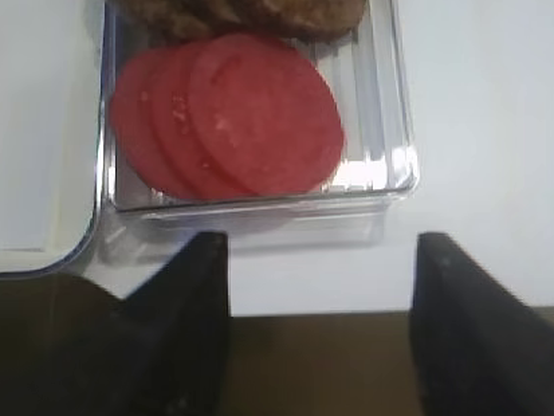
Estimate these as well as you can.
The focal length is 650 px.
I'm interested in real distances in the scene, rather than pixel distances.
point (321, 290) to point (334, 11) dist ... 138 mm
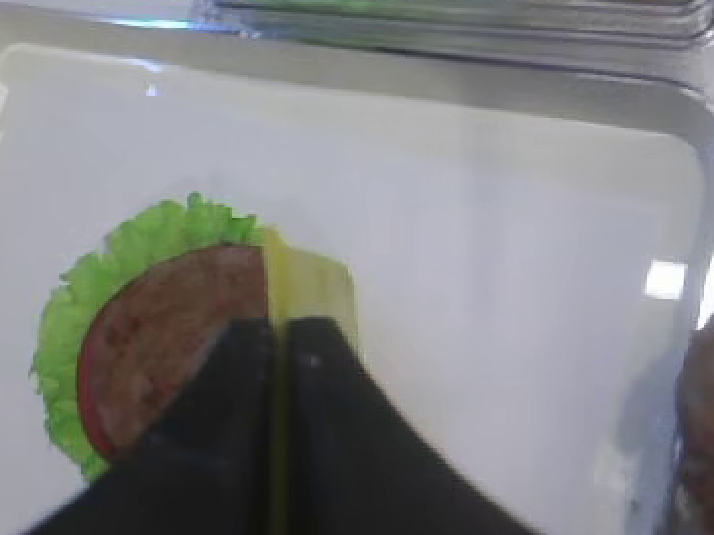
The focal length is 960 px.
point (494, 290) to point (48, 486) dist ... 202 mm
